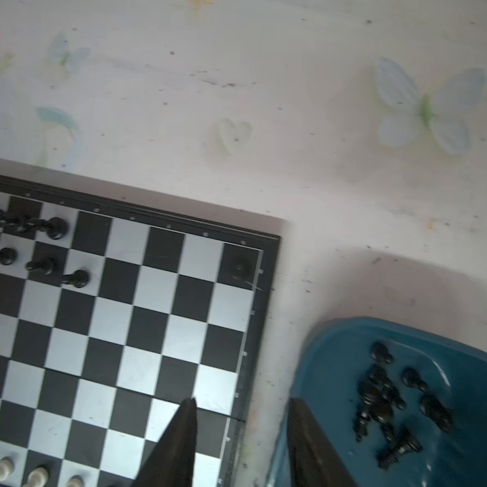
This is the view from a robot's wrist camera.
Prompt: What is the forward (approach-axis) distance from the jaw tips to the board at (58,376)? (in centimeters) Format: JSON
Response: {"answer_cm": 12.2}

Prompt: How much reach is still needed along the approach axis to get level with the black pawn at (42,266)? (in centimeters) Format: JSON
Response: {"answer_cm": 16.1}

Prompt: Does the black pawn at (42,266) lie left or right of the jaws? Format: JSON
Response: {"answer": "left"}

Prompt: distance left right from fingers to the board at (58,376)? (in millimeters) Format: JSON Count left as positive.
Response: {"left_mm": 169}

